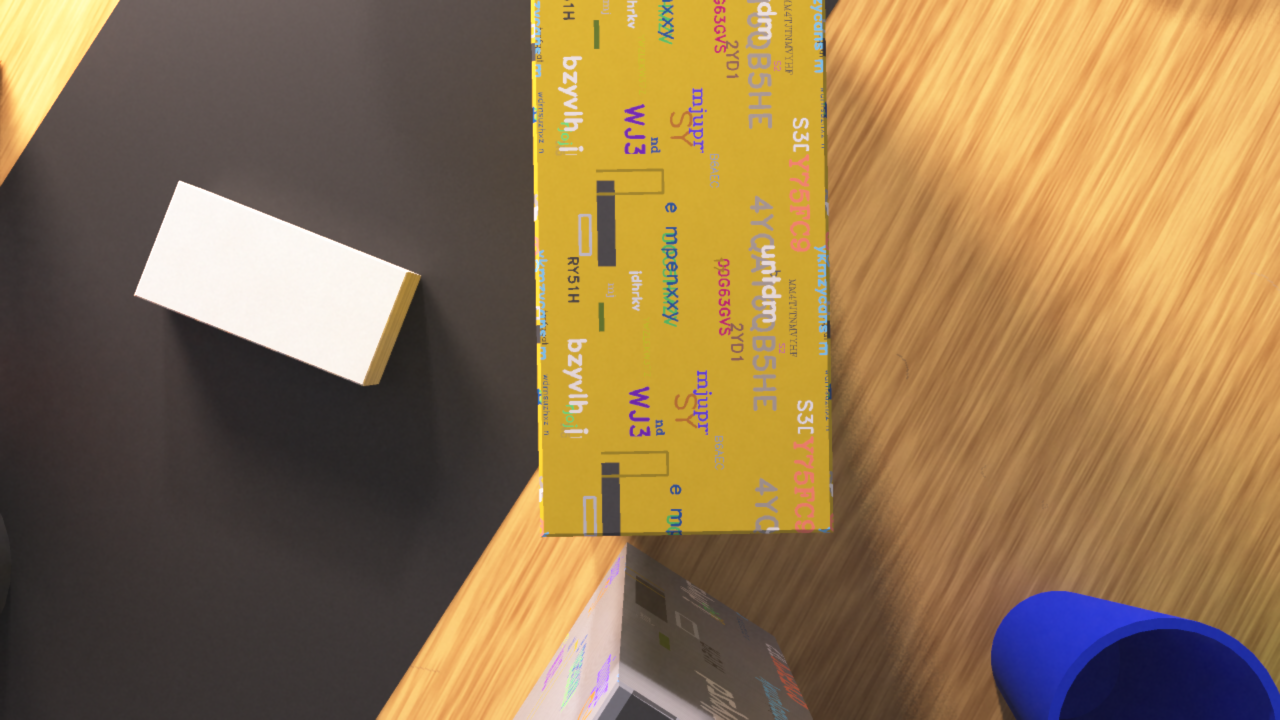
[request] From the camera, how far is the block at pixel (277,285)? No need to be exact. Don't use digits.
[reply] forty-nine centimetres
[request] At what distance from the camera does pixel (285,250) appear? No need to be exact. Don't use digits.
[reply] forty-nine centimetres
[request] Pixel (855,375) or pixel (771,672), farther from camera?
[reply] pixel (855,375)
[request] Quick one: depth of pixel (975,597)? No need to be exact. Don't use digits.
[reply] fifty-two centimetres
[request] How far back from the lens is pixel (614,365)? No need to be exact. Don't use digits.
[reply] thirty-two centimetres
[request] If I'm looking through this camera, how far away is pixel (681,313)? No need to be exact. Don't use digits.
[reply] thirty-two centimetres
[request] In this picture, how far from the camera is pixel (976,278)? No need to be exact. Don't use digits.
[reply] fifty-two centimetres
